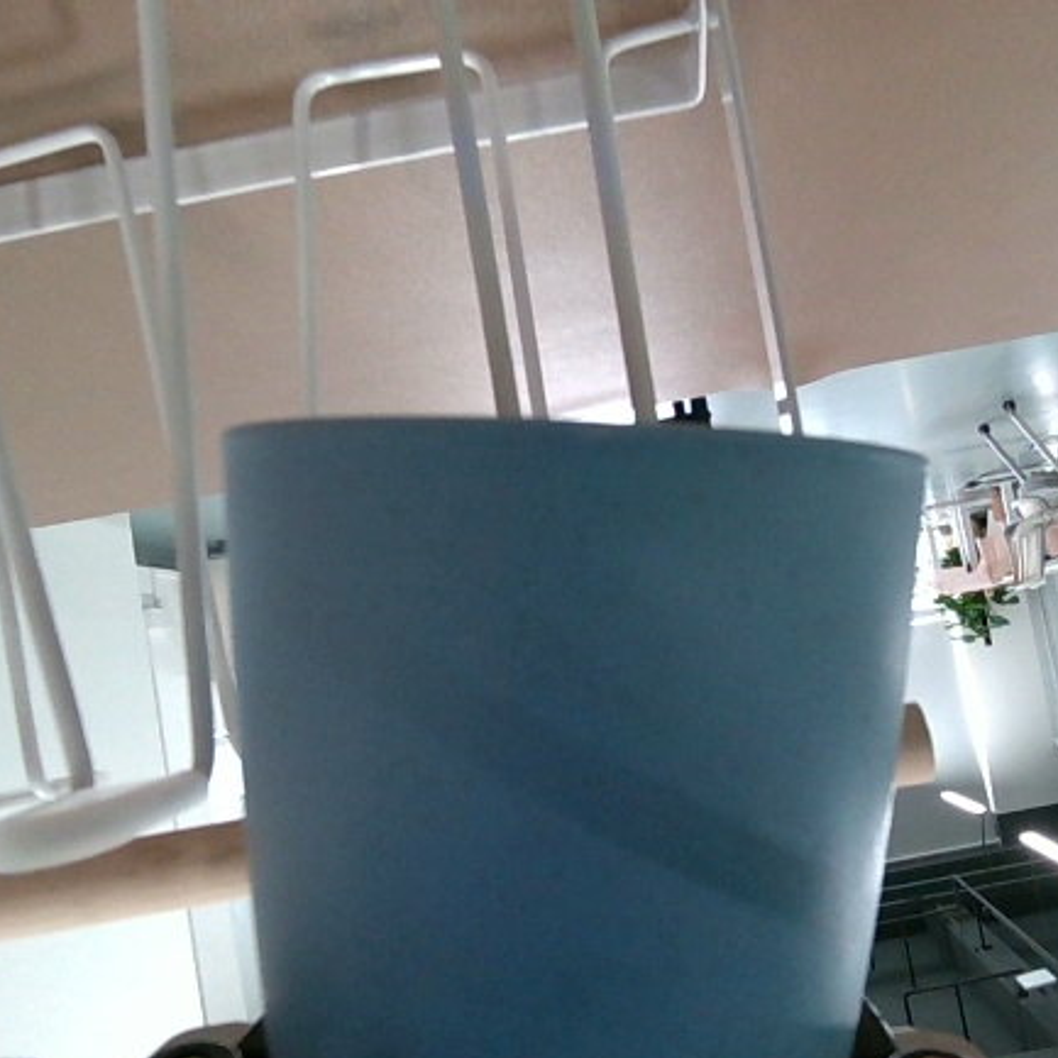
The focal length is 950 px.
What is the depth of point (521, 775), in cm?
7.9
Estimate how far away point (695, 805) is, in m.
0.082
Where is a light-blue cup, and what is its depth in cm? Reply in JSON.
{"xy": [572, 673], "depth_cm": 7.7}
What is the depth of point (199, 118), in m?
0.219
